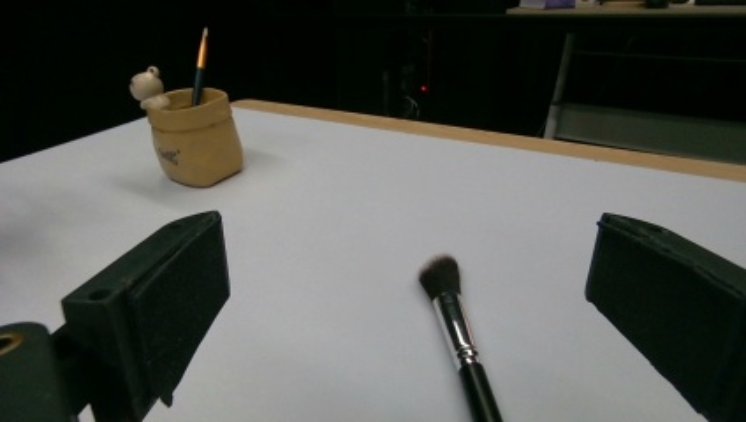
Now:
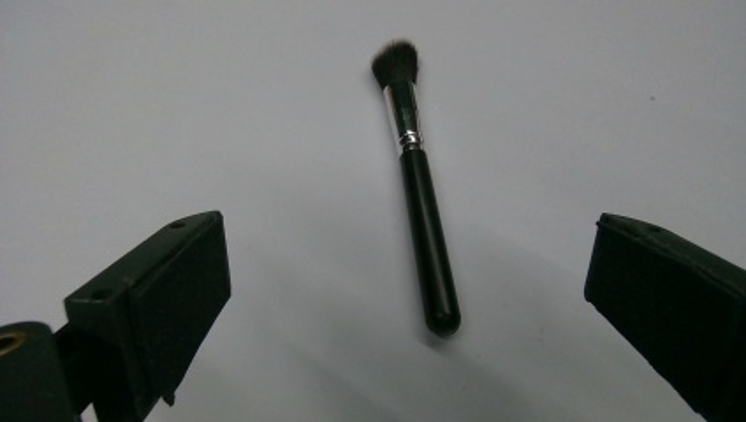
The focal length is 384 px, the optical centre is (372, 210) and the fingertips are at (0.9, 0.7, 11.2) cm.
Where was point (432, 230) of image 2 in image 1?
out of view
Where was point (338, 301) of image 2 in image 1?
out of view
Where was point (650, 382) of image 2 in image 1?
out of view
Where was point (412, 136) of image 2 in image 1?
[468, 349]
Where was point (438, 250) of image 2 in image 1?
out of view
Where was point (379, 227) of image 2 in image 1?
out of view
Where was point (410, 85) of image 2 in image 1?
[457, 296]
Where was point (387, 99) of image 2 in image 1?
[438, 309]
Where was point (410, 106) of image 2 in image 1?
[460, 318]
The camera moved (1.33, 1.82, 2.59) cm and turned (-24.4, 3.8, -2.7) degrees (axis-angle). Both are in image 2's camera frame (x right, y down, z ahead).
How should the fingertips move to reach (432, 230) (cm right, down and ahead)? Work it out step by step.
In image 1: out of view, so can't triangulate
Estimated depth ≈ 13.8 cm
Right of the camera = (x − centre x) × depth ÷ focal length = (432 − 372) × 13.8 ÷ 384 = 2.2 cm
Down from the camera = (y − centre y) × depth ÷ focal length = (230 − 210) × 13.8 ÷ 384 = 0.7 cm
Offset = (right, down, depth) − fingertips = (2.2, 0.7, 13.8) − (0.9, 0.7, 11.2) = (1.3, 0.0, 2.6) cm
Would the fingertips close on that exact spot? no
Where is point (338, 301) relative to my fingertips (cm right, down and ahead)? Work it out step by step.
In image 1: out of view, so can't triangulate
Estimated depth ≈ 13.2 cm
Right of the camera = (x − centre x) × depth ÷ focal length = (338 − 372) × 13.2 ÷ 384 = -1.2 cm
Down from the camera = (y − centre y) × depth ÷ focal length = (301 − 210) × 13.2 ÷ 384 = 3.1 cm
Offset = (right, down, depth) − fingertips = (-1.2, 3.1, 13.2) − (0.9, 0.7, 11.2) = (-2.1, 2.4, 2.0) cm
Would the fingertips close on that exact spot? no
